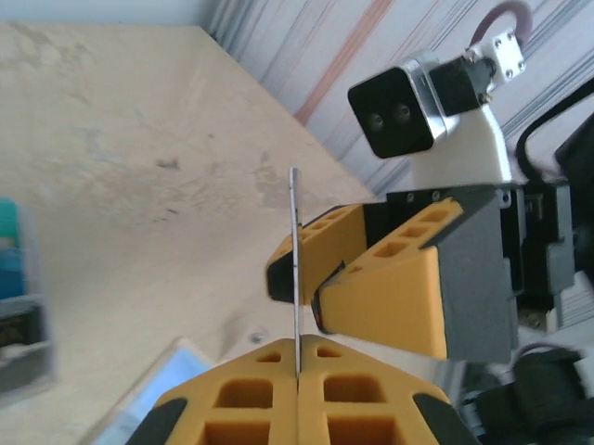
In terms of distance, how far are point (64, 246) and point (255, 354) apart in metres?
0.311

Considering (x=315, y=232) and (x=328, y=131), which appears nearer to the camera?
(x=315, y=232)

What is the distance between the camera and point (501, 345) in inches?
4.79

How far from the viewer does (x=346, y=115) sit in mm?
711

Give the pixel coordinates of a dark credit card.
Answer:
(296, 232)

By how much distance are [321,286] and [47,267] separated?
284 mm

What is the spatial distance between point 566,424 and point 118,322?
1.424ft

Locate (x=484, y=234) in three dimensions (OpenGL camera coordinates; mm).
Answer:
(63, -5, -118)

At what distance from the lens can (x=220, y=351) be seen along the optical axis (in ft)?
1.112

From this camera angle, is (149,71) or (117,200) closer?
(117,200)

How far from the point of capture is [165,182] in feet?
1.408

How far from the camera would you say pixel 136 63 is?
1.762 ft

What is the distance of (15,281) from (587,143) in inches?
13.58

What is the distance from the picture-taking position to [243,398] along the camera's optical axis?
72 mm

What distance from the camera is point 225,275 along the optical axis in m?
0.393

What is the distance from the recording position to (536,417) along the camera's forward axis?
1.203 feet

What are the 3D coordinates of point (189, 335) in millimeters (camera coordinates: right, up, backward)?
(-96, -106, -333)

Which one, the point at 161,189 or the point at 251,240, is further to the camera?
the point at 251,240
